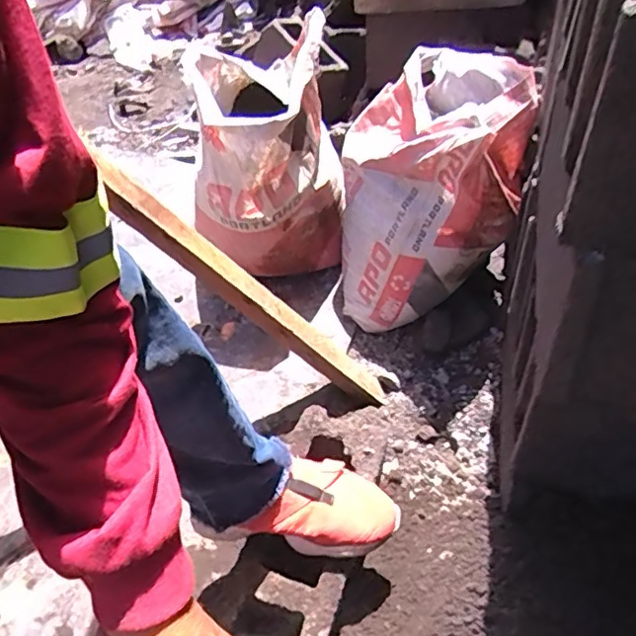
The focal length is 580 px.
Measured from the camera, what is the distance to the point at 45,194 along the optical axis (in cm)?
24.7

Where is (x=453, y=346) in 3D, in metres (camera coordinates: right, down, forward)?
(0.270, 0.056, 1.152)

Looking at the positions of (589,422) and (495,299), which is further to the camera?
(495,299)

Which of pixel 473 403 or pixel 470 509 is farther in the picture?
pixel 473 403

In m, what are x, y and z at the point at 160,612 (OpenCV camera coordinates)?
(-0.085, 0.160, 0.314)

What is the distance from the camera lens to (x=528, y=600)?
64.2 centimetres

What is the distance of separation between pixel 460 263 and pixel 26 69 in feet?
3.00

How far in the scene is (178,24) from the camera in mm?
2350

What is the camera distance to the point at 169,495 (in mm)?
327

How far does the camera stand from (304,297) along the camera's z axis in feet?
4.08

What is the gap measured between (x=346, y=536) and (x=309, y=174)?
0.67 metres

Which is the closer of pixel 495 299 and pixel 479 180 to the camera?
pixel 479 180

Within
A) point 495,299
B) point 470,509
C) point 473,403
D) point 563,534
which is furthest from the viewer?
point 495,299

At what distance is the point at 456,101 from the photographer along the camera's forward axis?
104.2cm

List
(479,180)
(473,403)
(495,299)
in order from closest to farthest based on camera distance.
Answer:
(479,180) → (473,403) → (495,299)

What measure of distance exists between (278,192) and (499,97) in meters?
0.41

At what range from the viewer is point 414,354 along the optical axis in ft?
3.77

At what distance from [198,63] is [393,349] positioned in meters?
0.65

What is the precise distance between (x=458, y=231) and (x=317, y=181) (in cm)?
30.3

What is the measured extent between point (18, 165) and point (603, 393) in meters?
0.57

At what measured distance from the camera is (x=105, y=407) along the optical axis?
30.8cm

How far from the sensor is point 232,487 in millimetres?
620

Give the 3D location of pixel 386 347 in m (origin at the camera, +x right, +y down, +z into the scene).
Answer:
(0.137, 0.058, 1.154)
